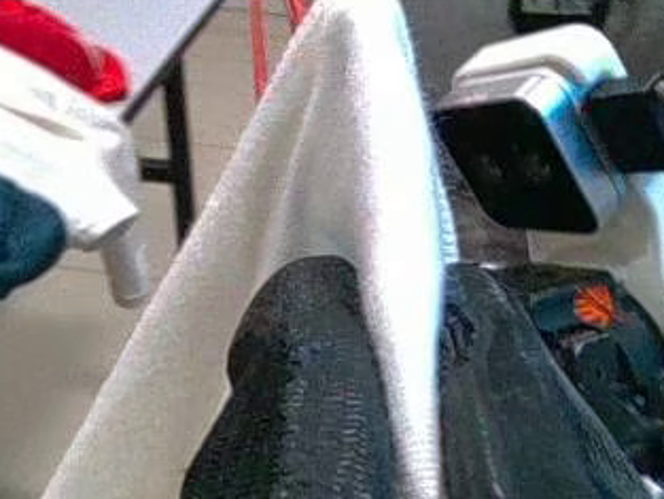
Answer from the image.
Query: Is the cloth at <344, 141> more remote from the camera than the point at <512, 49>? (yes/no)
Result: no
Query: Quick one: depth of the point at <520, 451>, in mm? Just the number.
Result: 62
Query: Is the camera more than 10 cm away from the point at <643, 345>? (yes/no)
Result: yes
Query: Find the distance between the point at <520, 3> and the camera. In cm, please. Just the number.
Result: 88.3
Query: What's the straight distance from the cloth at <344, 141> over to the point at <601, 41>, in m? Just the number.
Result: 0.143
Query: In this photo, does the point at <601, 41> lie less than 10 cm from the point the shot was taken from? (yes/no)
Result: no
